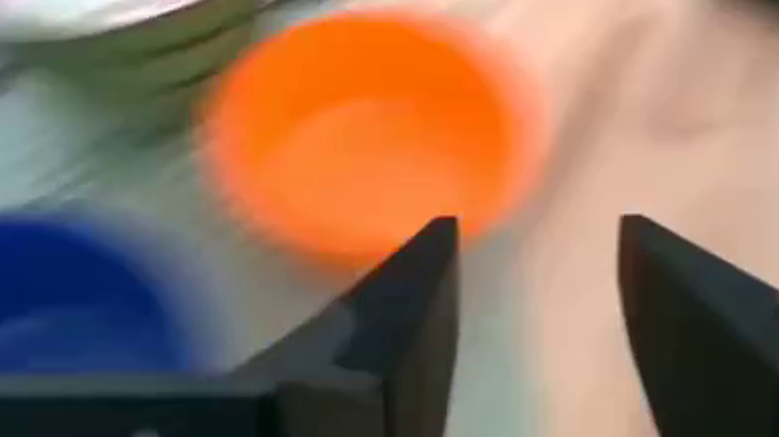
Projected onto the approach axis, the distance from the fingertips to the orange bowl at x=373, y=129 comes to 190 mm.
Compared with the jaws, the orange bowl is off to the left.
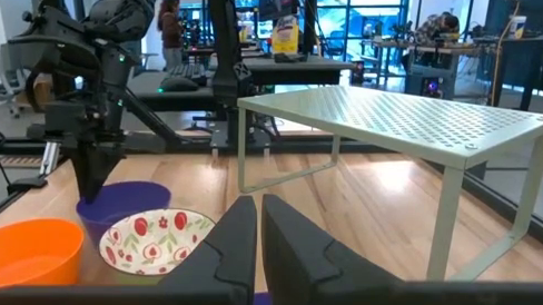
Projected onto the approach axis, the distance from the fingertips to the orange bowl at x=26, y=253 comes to 238 mm.
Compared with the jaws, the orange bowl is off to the left.
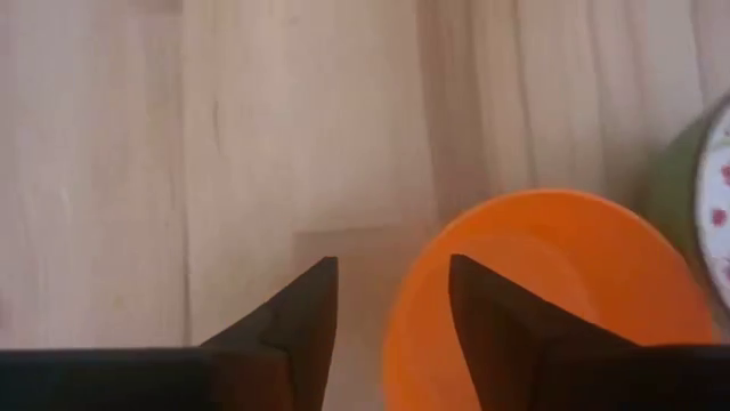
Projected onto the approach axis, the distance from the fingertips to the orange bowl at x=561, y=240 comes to 50 mm.
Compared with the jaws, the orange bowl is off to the right.
